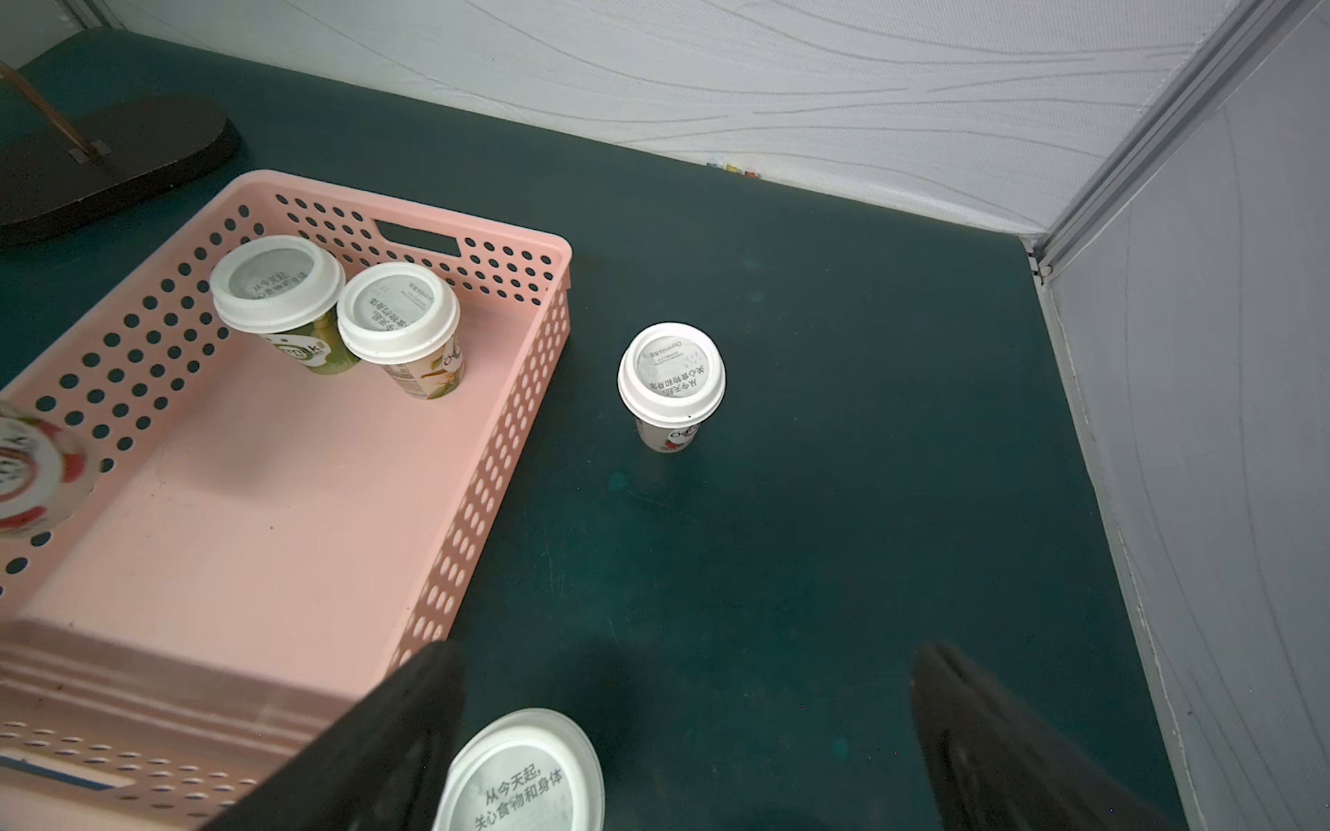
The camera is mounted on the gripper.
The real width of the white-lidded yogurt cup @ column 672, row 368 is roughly 7.0 cm.
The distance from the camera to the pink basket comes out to 29.8 cm.
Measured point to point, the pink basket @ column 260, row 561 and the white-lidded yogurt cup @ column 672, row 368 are 29.0 cm apart.
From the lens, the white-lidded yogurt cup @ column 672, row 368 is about 32.2 cm away.
